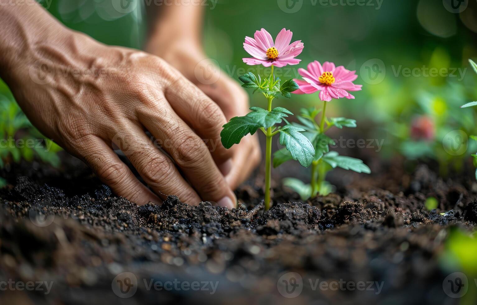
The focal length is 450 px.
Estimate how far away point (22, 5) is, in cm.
48.1
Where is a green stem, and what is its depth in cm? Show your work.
Position in the image: (269, 159)
Endpoints: (267, 209), (272, 66)
Apparent size = sqrt((272 - 267)^2 + (209 - 66)^2) = 143 px
Real size: about 13.7 cm
Distance = focal length * real size / apparent size = 450 * 13.7 / 143 = 43.1 cm
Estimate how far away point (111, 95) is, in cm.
42.9
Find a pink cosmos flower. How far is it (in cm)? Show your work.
Position in the image: (327, 81)
Endpoints: (293, 79), (361, 85)
Apparent size = sqrt((361 - 293)^2 + (85 - 79)^2) = 68 px
Real size: about 6.3 cm
Distance = focal length * real size / apparent size = 450 * 6.3 / 68 = 41.7 cm
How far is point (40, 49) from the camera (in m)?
0.466
